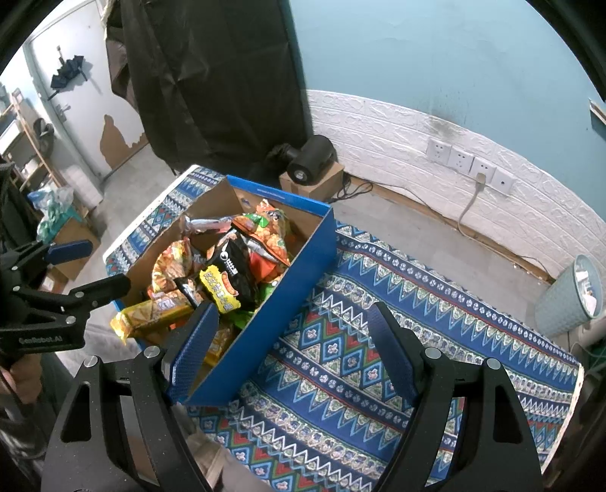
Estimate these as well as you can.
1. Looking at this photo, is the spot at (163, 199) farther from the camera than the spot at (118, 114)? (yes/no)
no
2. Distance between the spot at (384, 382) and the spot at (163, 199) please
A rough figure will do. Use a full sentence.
A straight line from the spot at (384, 382) to the spot at (163, 199) would be 672 mm long.
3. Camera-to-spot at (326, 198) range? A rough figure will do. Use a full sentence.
From the lens, the spot at (326, 198) is about 974 mm away.
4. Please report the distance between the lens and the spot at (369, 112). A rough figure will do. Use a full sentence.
The spot at (369, 112) has a depth from the camera of 711 mm.
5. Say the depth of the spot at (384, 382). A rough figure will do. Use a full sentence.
From the viewpoint of this photo, the spot at (384, 382) is 266 mm away.
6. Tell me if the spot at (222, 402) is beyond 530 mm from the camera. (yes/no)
no
